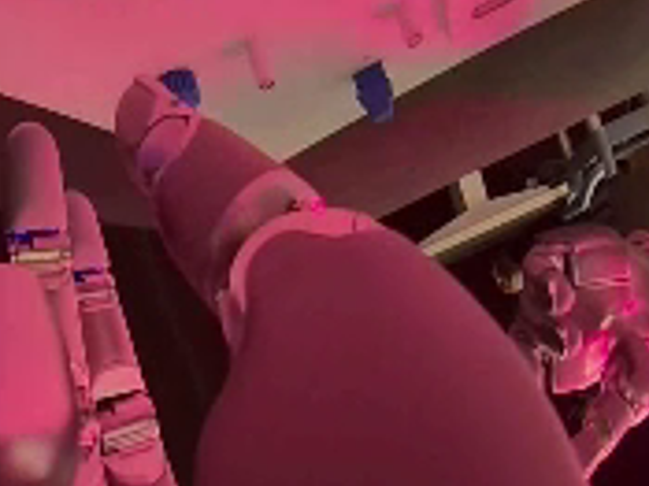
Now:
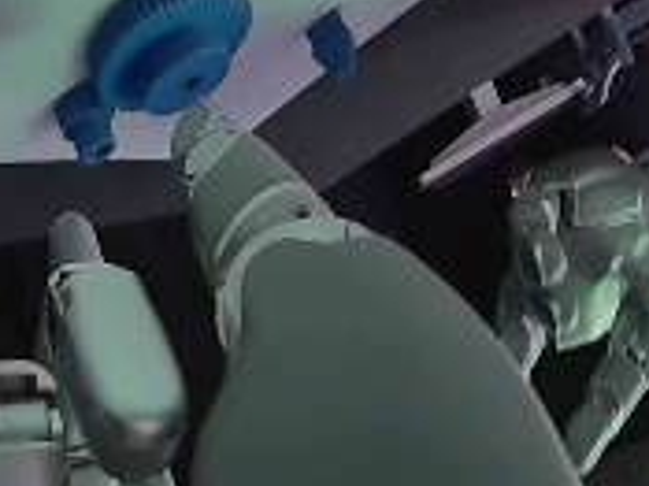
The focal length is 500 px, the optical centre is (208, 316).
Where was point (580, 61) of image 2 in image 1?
[566, 167]
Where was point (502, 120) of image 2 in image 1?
[490, 213]
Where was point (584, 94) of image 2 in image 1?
[566, 200]
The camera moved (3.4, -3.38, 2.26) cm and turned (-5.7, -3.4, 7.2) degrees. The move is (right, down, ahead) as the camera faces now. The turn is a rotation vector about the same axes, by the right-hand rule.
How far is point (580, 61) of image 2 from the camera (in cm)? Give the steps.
In image 1: (566, 167)
Lens distortion: too large to triangulate
Depth ≈ 117.6 cm
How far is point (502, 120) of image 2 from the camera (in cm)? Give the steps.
In image 1: (490, 213)
Lens distortion: too large to triangulate
Depth ≈ 132.0 cm
